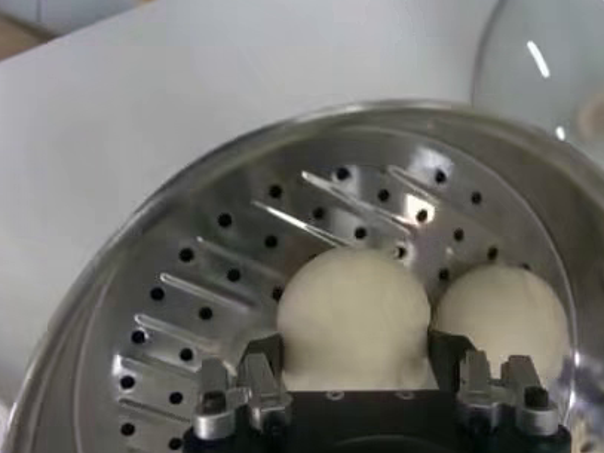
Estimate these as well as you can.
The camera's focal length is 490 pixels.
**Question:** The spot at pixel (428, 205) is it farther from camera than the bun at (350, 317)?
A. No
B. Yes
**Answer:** B

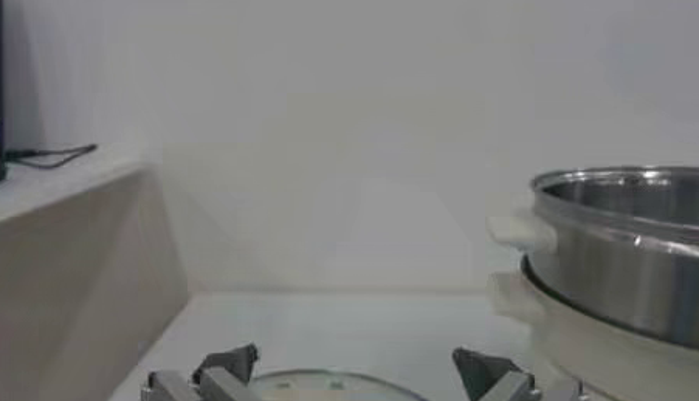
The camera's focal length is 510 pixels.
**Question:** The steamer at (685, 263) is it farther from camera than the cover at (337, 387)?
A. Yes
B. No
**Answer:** B

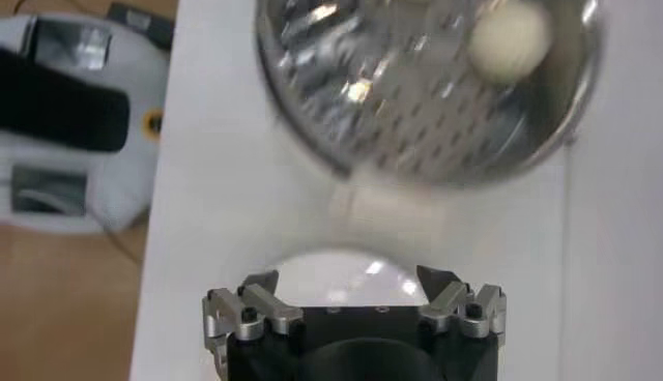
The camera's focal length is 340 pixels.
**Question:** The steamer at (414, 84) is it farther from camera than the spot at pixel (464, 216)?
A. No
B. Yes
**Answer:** A

